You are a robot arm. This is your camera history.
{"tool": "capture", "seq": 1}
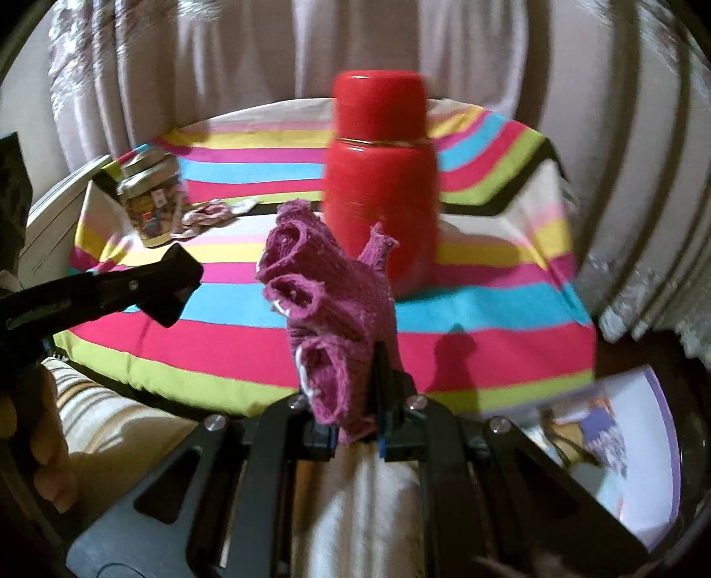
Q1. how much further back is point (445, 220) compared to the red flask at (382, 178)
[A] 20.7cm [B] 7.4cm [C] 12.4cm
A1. [A] 20.7cm

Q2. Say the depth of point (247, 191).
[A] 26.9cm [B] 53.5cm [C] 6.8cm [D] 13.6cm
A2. [B] 53.5cm

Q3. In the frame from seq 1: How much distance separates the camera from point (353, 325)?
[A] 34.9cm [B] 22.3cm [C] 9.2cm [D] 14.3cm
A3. [C] 9.2cm

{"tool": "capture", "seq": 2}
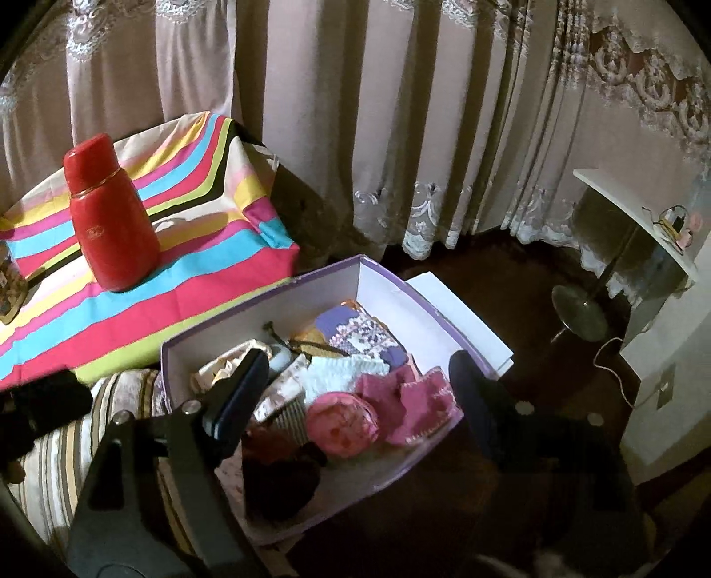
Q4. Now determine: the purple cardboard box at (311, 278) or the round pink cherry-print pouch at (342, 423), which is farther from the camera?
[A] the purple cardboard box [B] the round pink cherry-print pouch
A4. [A] the purple cardboard box

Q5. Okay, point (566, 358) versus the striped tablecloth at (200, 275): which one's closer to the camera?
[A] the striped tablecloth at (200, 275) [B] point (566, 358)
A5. [A] the striped tablecloth at (200, 275)

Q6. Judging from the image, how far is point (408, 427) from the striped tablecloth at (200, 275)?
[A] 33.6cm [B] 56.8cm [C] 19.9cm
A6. [A] 33.6cm

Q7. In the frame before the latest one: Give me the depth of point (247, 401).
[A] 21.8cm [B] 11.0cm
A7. [A] 21.8cm

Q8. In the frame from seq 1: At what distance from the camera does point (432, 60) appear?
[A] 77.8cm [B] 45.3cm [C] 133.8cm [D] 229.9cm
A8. [B] 45.3cm

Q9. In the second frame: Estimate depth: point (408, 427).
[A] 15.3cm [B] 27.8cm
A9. [B] 27.8cm

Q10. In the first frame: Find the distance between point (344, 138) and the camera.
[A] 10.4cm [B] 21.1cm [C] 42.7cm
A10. [B] 21.1cm

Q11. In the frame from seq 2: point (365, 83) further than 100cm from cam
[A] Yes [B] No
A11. [B] No

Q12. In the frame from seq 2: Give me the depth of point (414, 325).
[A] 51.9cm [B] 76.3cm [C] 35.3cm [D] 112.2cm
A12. [C] 35.3cm

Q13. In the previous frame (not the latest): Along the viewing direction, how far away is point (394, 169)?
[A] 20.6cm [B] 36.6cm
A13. [A] 20.6cm

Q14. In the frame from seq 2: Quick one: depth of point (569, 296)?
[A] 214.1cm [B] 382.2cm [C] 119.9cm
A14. [C] 119.9cm

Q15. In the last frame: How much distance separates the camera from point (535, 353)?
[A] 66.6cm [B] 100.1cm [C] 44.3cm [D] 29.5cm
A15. [B] 100.1cm

